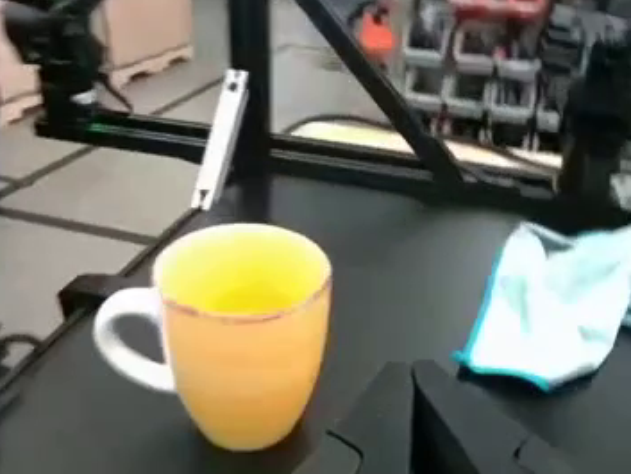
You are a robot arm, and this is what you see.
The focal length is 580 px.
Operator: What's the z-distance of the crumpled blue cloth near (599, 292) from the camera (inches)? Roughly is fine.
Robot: 17 inches
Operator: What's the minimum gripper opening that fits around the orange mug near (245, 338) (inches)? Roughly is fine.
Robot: 4 inches
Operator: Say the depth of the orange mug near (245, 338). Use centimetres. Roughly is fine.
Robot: 26 centimetres
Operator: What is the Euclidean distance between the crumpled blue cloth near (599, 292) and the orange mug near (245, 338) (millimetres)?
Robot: 296 millimetres
